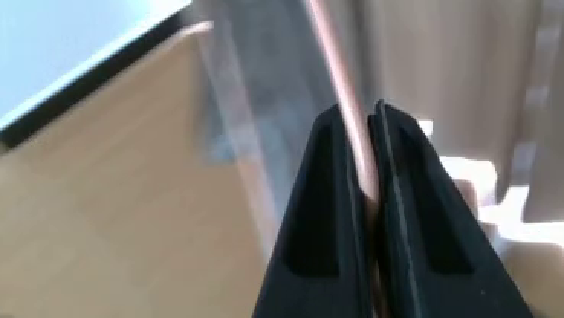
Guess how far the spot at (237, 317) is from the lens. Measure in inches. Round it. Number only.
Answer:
47
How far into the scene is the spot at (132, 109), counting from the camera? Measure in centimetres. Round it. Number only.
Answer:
164
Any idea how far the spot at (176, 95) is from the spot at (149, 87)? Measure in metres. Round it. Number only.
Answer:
0.13
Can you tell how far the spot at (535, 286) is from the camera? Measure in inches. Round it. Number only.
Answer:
36
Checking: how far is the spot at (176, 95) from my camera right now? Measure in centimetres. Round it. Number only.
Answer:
159
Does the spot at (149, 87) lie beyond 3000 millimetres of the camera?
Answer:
No.
